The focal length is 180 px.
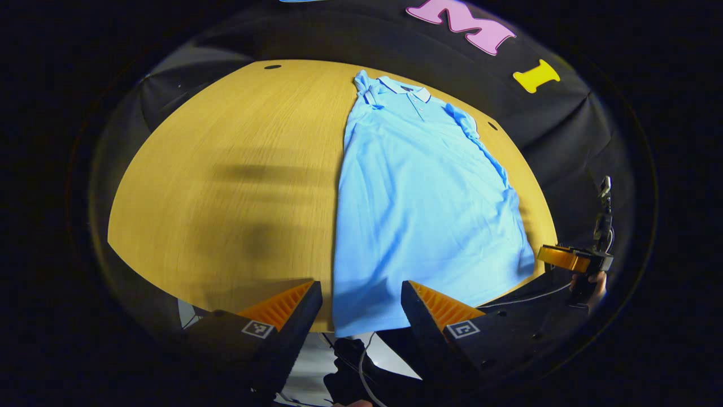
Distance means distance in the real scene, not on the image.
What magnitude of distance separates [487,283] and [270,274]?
0.849ft

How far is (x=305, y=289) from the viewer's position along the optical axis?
0.399ft

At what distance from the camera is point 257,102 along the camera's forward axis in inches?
9.24

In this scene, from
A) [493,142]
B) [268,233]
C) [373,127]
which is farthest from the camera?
[493,142]

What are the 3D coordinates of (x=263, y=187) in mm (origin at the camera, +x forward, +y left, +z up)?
(170, 107, 24)

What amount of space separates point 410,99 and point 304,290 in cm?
48.3

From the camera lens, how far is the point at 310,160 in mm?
203

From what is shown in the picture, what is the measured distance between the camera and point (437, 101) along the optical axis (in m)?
0.43

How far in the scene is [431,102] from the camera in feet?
1.36

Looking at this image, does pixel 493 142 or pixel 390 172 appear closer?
pixel 390 172

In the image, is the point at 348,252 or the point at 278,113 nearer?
the point at 348,252

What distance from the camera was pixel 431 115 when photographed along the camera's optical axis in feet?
1.18

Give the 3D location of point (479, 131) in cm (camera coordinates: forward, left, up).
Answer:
(42.9, -34.8, 26.0)

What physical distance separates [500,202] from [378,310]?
0.978 ft

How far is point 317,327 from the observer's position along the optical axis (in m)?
0.12

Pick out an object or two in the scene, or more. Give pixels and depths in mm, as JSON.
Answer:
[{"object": "wooden table", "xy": [226, 170], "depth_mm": 164}, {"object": "light blue polo shirt", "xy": [421, 198], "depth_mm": 218}]

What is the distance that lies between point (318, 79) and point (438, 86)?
1.546ft

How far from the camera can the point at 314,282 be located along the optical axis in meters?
0.13
